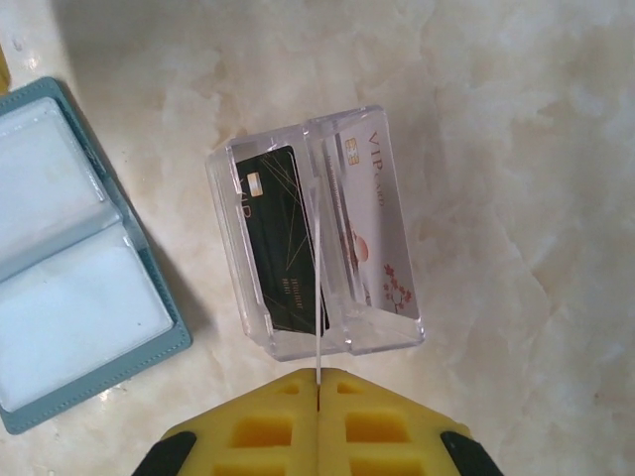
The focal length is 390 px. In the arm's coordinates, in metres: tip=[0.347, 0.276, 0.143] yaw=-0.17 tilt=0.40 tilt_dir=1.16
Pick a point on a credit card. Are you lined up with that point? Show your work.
Credit card: at (274, 210)
Going straight down, the gripper lands at: (298, 304)
Gap right in the picture: about -0.011 m
Gap up in the picture: about 0.045 m
Picture right, in the arm's axes = (cos(yaw), sin(yaw)) = (cos(-0.17), sin(-0.17)) = (0.986, -0.169)
Picture up, in the arm's axes = (-sin(yaw), cos(yaw)) = (0.169, 0.986)
Move = gap right * picture right + gap up * picture up = -0.011 * (0.986, -0.169) + 0.045 * (0.169, 0.986) = (-0.003, 0.046) m
New position = tip + move = (0.347, 0.276) + (-0.003, 0.046) = (0.344, 0.322) m
Distance to move = sqrt((-0.003)^2 + 0.046^2) = 0.046 m
Lined up (within 0.02 m)? 0.046 >= 0.02, so no
